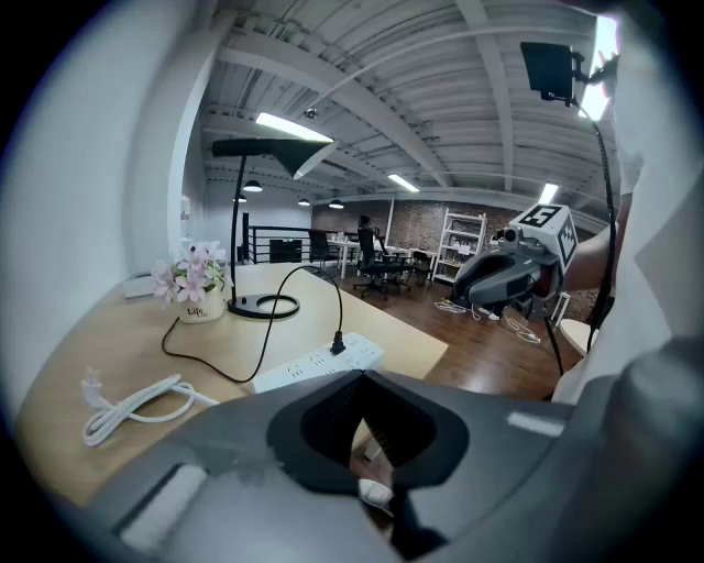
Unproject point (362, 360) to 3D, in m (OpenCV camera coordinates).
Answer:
(0.016, 0.137, 0.283)

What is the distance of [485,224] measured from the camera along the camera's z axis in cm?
323.9

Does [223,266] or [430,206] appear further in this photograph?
[430,206]

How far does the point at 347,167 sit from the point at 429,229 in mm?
2726

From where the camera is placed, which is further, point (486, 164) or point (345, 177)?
point (345, 177)

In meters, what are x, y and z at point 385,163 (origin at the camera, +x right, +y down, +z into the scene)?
(0.772, -2.945, 3.494)

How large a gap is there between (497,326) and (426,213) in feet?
11.333

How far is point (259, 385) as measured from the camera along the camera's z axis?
0.634 feet

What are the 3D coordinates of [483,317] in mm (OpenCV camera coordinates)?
(2117, 543, 2295)

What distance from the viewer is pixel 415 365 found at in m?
0.311

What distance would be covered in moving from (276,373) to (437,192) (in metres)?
5.128

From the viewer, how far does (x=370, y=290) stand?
284.0 centimetres

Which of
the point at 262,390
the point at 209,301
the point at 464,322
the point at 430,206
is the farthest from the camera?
the point at 430,206

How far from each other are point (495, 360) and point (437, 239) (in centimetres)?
359.9

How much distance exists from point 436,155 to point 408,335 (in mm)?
3854

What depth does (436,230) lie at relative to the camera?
4.180 m

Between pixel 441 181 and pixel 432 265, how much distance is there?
210.7cm

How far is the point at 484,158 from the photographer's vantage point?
218.3cm

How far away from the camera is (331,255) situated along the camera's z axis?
10.497ft

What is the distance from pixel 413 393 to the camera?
2.65 inches

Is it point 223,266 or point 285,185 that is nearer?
point 223,266

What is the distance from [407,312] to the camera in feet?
7.255

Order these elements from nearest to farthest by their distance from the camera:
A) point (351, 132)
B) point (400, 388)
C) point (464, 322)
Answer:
point (400, 388) → point (464, 322) → point (351, 132)
